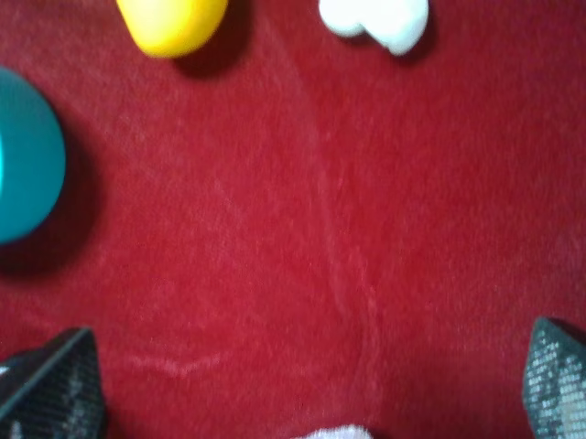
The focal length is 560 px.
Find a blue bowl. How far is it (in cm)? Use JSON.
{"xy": [31, 137], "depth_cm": 28.1}
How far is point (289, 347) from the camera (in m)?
0.314
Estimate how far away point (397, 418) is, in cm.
31.2
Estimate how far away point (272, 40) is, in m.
0.288
